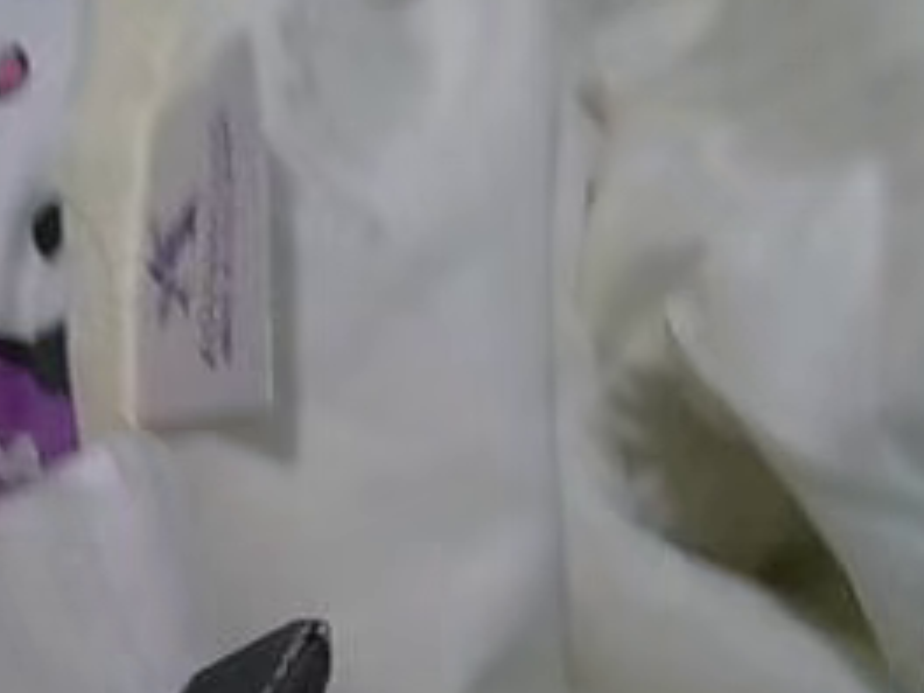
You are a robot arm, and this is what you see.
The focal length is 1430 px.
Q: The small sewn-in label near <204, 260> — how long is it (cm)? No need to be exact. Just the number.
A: 4
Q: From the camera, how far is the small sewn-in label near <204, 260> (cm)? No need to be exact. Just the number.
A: 18
